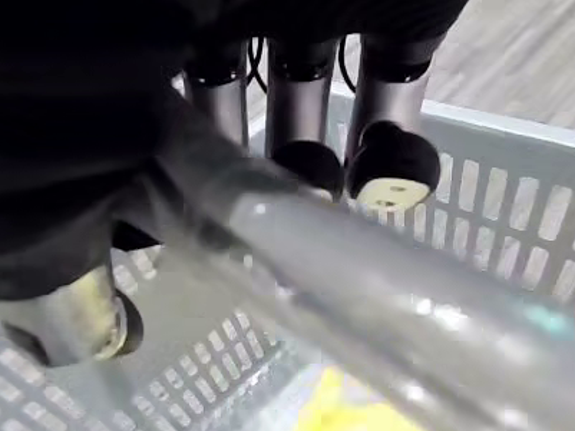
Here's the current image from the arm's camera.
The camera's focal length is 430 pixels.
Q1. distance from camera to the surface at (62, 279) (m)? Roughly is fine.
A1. Roughly 0.07 m from the viewpoint.

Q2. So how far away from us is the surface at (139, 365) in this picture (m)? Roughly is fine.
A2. 0.23 m or so.

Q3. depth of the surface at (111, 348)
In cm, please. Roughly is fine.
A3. Somewhere near 9 cm.

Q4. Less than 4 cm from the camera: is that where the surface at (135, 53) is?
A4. No.

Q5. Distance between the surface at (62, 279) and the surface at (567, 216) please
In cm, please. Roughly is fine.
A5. Looks like 20 cm.

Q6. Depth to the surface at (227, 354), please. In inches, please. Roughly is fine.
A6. That's 11 in.

